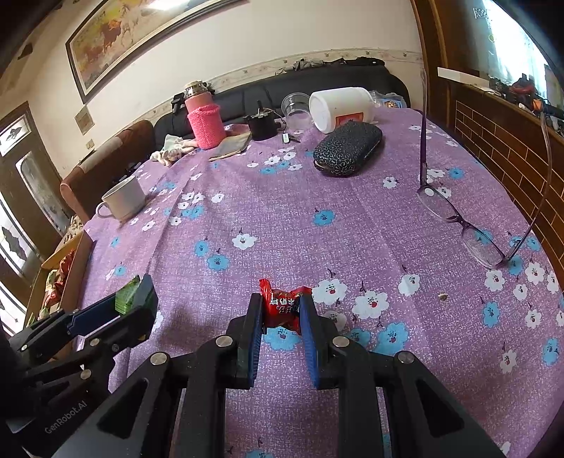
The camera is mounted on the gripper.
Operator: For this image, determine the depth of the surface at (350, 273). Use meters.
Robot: 0.166 m
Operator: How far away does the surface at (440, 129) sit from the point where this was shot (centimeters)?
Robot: 30.5 cm
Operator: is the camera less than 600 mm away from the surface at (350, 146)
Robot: Yep
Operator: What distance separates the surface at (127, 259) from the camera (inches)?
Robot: 10.2 in
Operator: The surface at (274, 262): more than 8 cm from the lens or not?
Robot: Yep
